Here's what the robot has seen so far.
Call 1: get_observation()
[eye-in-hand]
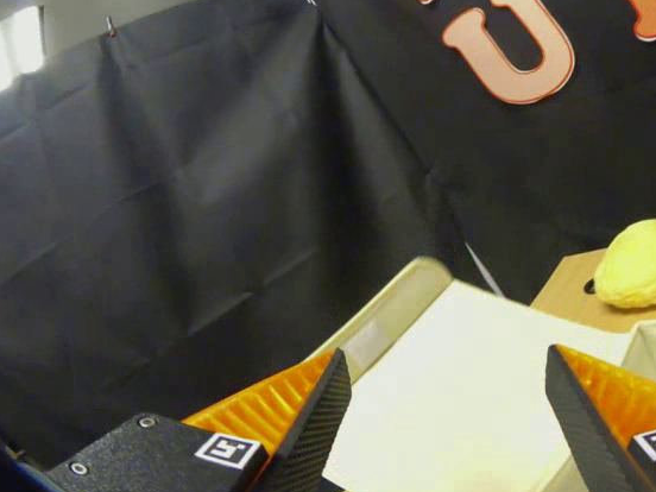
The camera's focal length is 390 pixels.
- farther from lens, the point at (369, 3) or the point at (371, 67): point at (371, 67)
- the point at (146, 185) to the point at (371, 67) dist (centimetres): 76.8
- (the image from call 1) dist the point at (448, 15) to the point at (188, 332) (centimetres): 111.3
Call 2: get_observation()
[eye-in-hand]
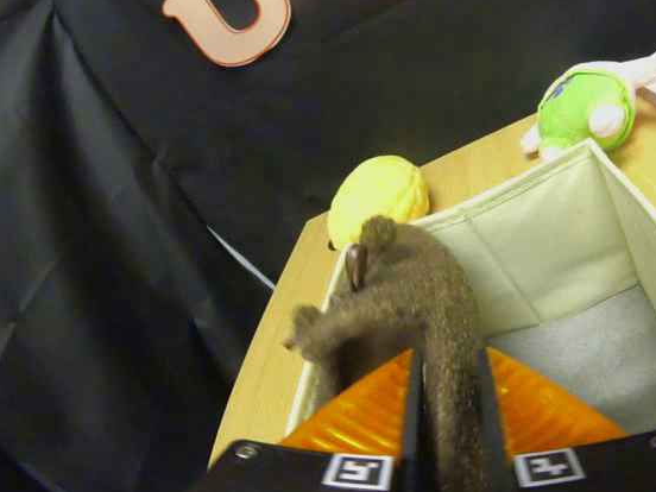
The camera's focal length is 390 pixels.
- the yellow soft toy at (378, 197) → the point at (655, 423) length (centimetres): 47.0
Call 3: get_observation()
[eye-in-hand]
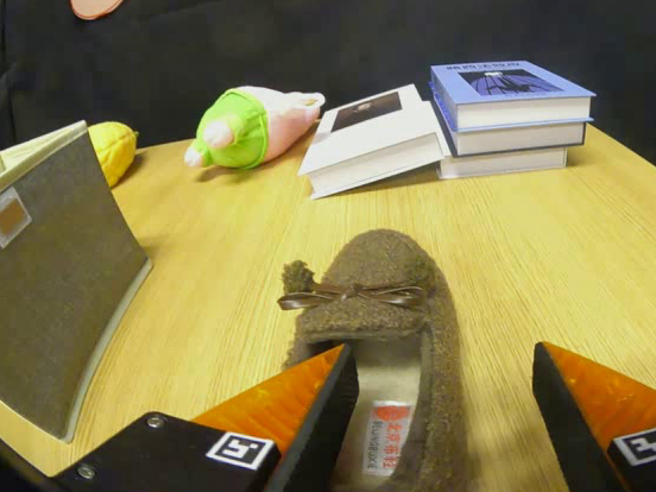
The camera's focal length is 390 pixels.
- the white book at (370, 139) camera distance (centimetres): 42.9
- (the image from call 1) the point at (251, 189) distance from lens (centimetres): 98.8
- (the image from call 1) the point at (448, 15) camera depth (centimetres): 75.1
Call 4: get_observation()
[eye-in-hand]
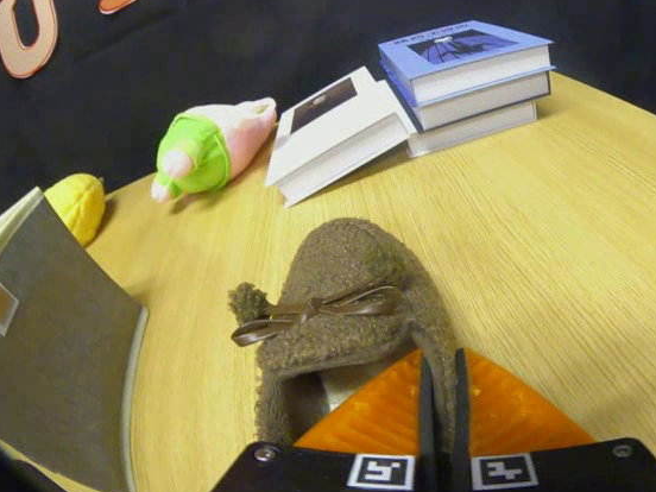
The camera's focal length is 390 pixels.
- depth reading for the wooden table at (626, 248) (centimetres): 19.7
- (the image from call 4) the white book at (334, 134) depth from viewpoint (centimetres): 40.4
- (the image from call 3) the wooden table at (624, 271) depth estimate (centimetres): 22.1
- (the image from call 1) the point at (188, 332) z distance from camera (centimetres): 95.2
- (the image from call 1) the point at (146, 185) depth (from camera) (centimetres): 94.4
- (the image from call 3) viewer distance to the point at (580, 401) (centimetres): 9.0
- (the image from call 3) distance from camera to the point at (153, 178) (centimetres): 63.6
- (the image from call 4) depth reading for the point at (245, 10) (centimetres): 61.7
